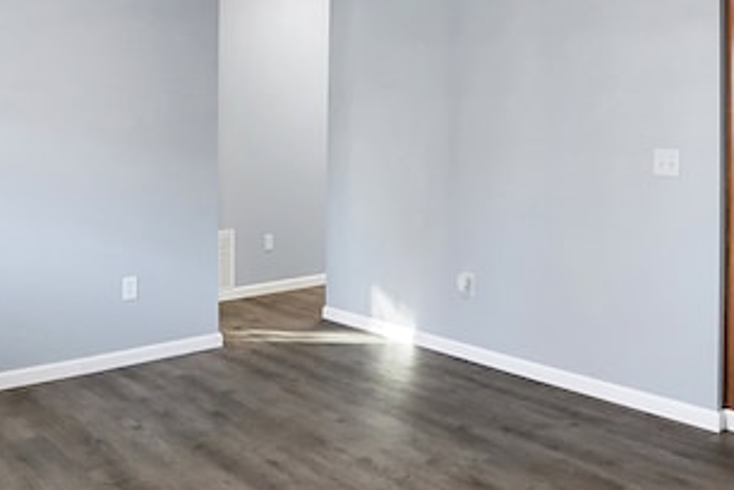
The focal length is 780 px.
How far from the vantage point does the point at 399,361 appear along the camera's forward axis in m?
4.68

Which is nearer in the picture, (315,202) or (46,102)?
(46,102)

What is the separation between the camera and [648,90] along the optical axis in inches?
146

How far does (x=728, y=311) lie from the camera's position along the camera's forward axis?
143 inches

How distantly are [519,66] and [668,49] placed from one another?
853 millimetres

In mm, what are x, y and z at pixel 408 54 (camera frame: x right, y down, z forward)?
(266, -1228, 4891)

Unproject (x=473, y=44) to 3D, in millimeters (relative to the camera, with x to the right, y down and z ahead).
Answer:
(623, -1180, 4483)

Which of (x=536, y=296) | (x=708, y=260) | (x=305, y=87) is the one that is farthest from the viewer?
(x=305, y=87)

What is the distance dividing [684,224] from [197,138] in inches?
109

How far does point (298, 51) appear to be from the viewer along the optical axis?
629cm

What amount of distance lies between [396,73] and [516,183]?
3.89ft

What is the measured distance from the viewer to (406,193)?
5.02m

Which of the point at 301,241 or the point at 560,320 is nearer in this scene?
the point at 560,320

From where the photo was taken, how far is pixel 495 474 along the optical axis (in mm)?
3217

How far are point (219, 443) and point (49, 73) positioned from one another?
215 centimetres

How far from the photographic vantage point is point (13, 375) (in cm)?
413

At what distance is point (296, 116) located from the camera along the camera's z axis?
6352 millimetres

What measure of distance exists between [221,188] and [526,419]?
10.2 ft

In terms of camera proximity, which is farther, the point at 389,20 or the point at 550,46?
the point at 389,20

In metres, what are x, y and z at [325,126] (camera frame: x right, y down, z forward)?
(-0.36, -1.02, 6.56)

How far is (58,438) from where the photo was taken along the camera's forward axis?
3.48m

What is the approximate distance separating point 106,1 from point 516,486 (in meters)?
3.24

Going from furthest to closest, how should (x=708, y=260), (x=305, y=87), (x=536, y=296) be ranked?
(x=305, y=87), (x=536, y=296), (x=708, y=260)
